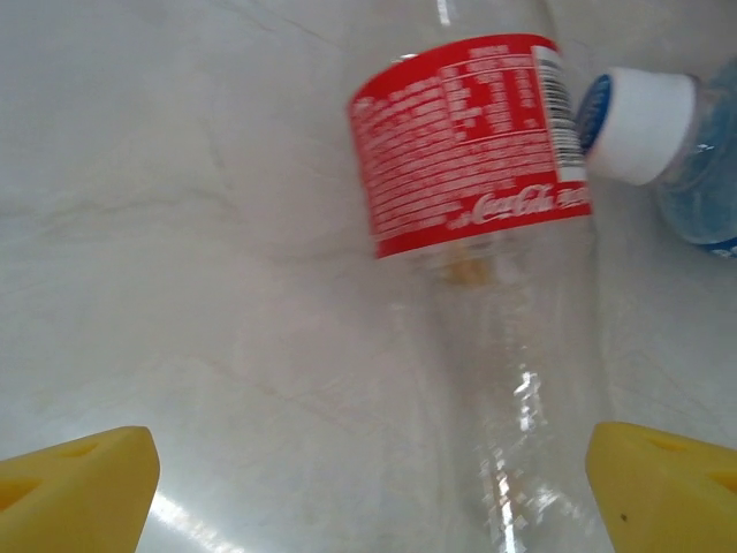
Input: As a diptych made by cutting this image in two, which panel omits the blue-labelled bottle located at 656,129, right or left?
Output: left
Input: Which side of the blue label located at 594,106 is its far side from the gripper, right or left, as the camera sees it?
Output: right
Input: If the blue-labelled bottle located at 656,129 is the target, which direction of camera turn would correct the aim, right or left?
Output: right
